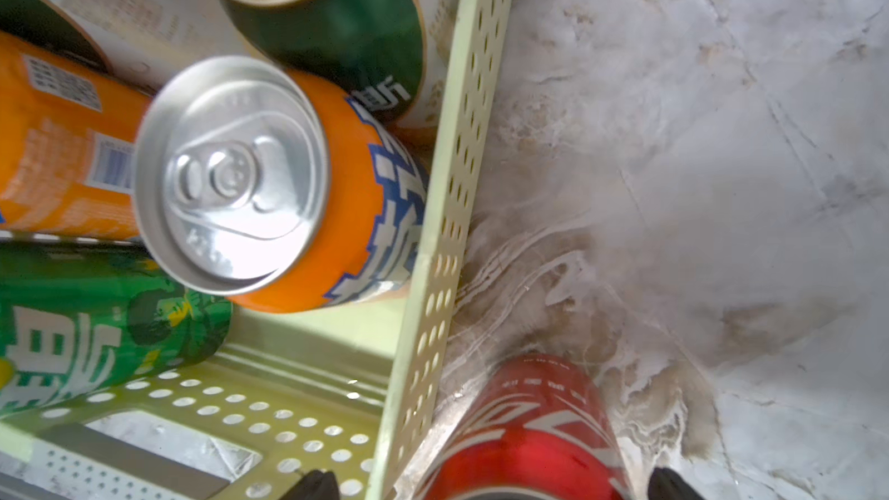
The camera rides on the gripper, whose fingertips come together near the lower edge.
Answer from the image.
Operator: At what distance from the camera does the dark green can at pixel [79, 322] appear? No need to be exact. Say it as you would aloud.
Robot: fifteen centimetres
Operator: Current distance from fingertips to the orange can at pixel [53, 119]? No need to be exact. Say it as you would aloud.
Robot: eighteen centimetres
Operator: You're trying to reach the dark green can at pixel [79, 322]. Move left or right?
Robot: left
